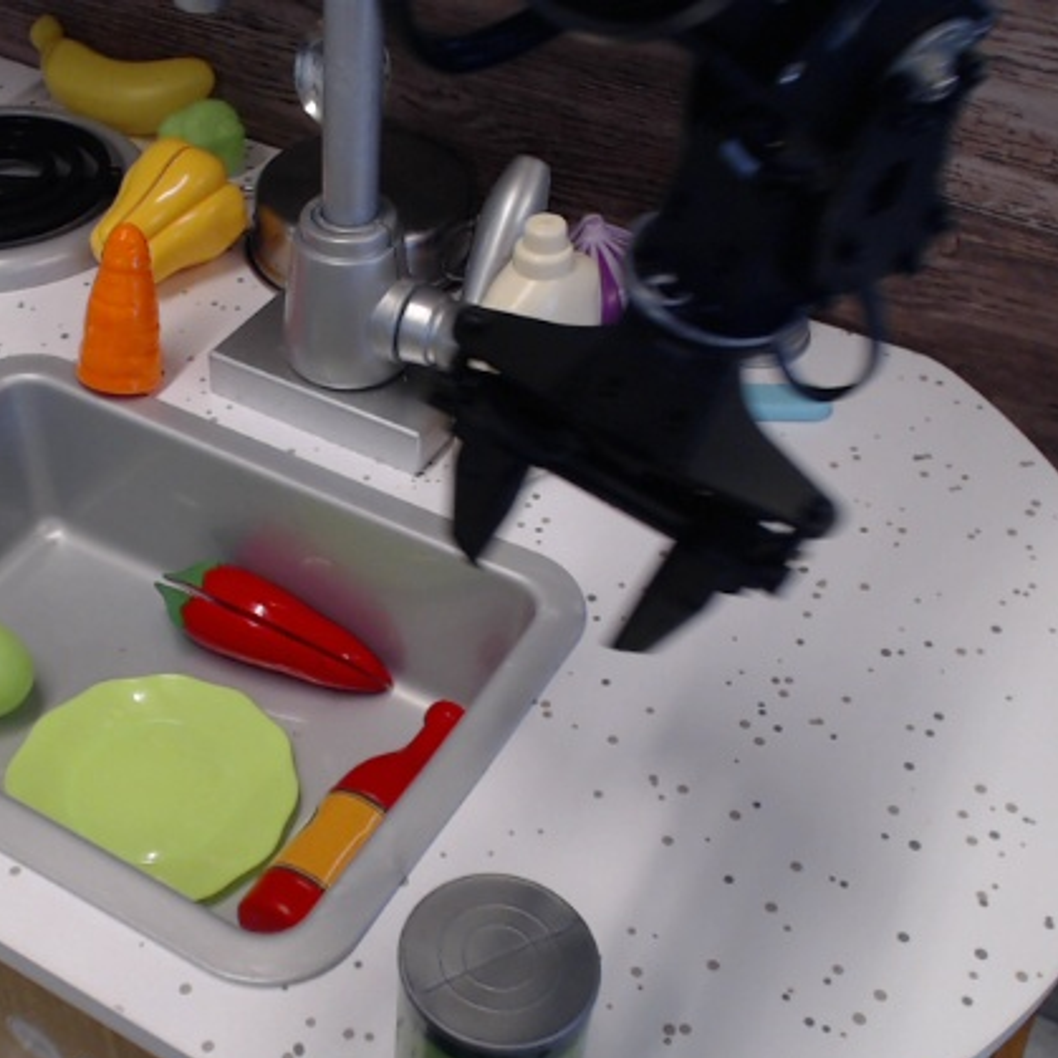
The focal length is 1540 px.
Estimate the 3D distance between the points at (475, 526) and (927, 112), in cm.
16.2
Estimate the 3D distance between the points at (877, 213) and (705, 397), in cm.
5.6
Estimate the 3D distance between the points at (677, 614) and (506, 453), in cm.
6.0
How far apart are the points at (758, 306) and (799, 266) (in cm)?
2.4
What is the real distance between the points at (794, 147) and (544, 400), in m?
0.086
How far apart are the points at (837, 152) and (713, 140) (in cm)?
3.4
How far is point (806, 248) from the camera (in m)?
0.296
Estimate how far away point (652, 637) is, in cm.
40.0
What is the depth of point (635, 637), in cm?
40.4
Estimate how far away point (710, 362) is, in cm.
33.2
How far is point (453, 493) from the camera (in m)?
0.402
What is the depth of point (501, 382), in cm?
38.1
